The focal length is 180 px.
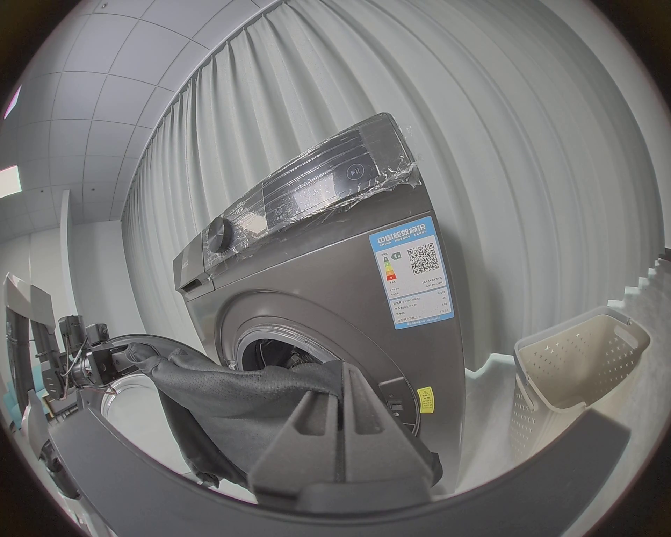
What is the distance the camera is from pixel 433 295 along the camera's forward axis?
0.175m

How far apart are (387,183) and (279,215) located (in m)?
0.134

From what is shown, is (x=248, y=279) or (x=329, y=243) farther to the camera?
(x=248, y=279)

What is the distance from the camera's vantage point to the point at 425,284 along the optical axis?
0.578 feet

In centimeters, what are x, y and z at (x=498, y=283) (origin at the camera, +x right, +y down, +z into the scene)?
(67.9, 6.2, 59.9)

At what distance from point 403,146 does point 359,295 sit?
0.165m

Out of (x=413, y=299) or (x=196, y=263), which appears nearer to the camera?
(x=413, y=299)

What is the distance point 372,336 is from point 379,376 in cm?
7.0

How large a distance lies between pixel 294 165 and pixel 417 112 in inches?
27.29

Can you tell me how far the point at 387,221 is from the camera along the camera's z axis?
7.02 inches

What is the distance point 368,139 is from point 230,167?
3.615 ft

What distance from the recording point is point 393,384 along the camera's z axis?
0.719 ft

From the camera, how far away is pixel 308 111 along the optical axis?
67.3 cm

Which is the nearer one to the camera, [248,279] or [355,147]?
[355,147]

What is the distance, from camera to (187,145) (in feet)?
3.336

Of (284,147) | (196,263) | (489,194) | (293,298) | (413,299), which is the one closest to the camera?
(413,299)

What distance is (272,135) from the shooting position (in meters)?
0.753

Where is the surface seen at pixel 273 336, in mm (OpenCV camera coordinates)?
(-104, 113, 282)

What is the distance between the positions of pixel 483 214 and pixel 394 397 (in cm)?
73.7

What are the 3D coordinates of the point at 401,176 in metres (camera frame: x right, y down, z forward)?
(0.061, -0.086, 0.154)

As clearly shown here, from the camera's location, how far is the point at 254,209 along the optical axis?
0.239m

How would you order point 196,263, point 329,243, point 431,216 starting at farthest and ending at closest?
point 196,263
point 329,243
point 431,216

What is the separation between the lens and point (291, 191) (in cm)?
20.9
